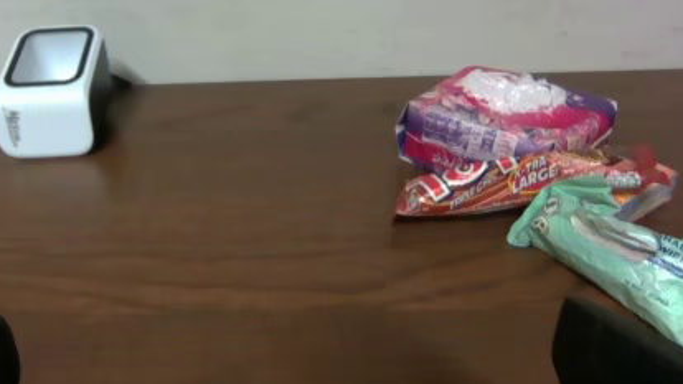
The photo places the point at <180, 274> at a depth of 33.9 centimetres.
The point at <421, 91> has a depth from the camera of 56.9 centimetres.
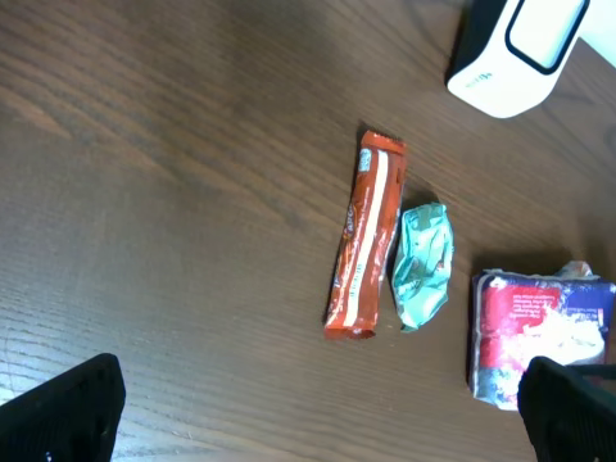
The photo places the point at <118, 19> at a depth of 29.1 centimetres.
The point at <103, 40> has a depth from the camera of 28.7 centimetres.
